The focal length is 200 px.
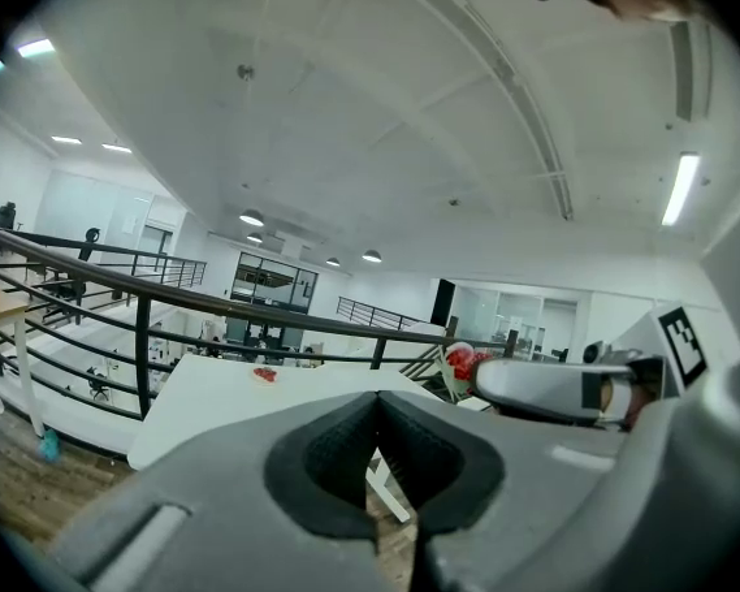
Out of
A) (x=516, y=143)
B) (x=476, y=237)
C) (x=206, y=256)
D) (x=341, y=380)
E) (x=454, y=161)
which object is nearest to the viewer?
(x=341, y=380)

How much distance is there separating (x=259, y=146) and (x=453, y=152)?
11.509ft

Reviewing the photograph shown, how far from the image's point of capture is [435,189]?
11.680ft

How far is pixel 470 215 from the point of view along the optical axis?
4.001m

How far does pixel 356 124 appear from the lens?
97.54 inches

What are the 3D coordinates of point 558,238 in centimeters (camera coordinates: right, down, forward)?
(373.3, -115.9, 290.2)

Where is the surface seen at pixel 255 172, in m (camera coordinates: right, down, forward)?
(-2.652, -2.846, 3.775)

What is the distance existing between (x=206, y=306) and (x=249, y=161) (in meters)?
4.309

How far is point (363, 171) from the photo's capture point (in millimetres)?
3566

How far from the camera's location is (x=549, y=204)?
268.8cm

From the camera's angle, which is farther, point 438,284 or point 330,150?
point 438,284

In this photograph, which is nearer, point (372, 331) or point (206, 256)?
point (372, 331)

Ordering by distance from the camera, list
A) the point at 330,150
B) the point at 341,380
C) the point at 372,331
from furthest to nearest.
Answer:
the point at 330,150 > the point at 372,331 > the point at 341,380

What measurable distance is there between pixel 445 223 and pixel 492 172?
6.850ft

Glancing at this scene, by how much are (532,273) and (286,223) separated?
743.6 cm

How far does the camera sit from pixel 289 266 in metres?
7.112

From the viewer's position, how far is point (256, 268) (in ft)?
21.792

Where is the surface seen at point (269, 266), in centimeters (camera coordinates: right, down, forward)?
(-372.2, -111.5, 688.1)

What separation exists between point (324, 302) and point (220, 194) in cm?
491.4

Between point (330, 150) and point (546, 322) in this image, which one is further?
point (546, 322)

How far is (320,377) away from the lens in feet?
3.081

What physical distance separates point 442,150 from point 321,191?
3.066 m

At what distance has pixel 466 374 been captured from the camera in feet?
0.374
